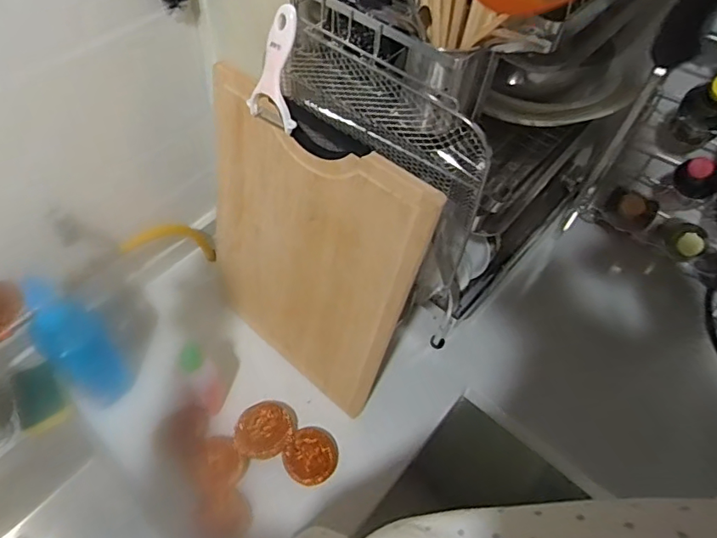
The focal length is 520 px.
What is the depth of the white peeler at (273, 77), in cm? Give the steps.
Edges: (287, 3), (286, 133)
Physical size ≈ 13.7 cm
Apparent size = √((287 - 286)² + (133 - 3)²) = 130 px
Depth = focal length × physical size / apparent size = 520 × 13.7 / 130 = 54.8 cm
